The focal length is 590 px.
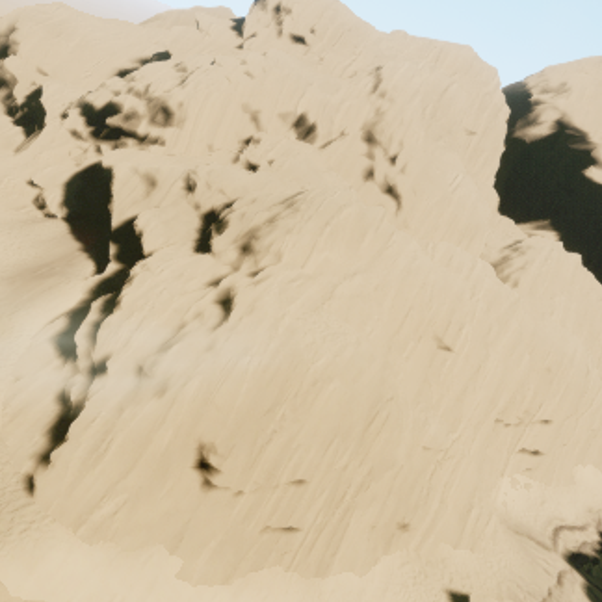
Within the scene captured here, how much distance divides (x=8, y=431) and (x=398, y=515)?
21785 mm

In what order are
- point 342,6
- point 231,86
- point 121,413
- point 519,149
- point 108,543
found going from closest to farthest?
point 108,543, point 121,413, point 231,86, point 342,6, point 519,149

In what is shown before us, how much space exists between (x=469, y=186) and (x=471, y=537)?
93.2 feet

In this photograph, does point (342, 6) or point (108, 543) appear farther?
point (342, 6)

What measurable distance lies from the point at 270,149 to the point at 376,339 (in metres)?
20.9

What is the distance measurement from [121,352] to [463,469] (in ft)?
77.0

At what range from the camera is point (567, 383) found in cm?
4761

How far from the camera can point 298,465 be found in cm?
2707

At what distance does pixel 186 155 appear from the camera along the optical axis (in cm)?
4945

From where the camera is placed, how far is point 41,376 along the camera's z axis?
29.8 meters

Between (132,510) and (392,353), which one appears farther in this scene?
(392,353)

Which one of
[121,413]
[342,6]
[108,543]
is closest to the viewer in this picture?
[108,543]

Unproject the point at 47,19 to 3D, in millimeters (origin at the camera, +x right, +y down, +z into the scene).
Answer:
(-30154, -33495, 65169)

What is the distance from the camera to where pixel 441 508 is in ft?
125

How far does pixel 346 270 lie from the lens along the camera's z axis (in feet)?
118

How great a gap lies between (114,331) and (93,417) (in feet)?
16.7

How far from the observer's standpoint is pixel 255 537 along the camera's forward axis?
2817 cm

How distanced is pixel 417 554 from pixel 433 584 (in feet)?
5.94

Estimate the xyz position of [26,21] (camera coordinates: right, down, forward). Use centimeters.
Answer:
(-3207, -3276, 6387)

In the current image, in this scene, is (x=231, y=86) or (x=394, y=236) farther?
(x=231, y=86)

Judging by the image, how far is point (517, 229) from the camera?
2590 inches

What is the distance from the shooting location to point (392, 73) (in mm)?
53686

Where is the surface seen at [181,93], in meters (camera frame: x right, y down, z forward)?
(-10.13, -17.36, 47.69)
